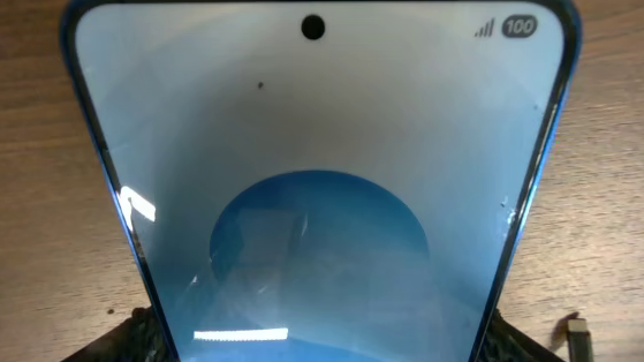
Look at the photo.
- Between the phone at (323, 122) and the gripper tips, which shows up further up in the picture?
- The phone at (323, 122).
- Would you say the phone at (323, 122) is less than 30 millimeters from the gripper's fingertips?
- No.
